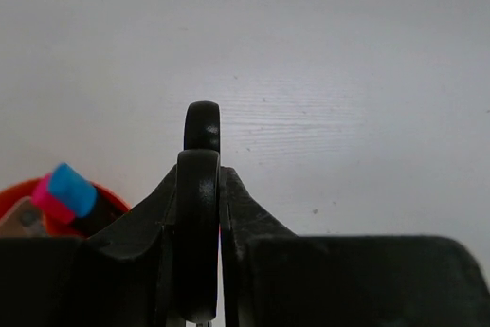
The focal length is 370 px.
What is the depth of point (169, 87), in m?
0.408
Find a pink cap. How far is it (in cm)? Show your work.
Position in the image: (53, 208)
Opposite edges: (38, 183), (63, 223)
Size in the image = √((63 - 38)² + (223 - 183)²) = 47 px
Real size ≈ 3.4 cm
Depth = focal length × real size / size in the image = 370 × 3.4 / 47 = 26.8 cm
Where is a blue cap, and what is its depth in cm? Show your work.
Position in the image: (68, 186)
Opposite edges: (53, 173), (92, 207)
Size in the image = √((92 - 53)² + (207 - 173)²) = 52 px
Real size ≈ 3.7 cm
Depth = focal length × real size / size in the image = 370 × 3.7 / 52 = 26.3 cm
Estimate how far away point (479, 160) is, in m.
0.450
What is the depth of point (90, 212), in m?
0.267
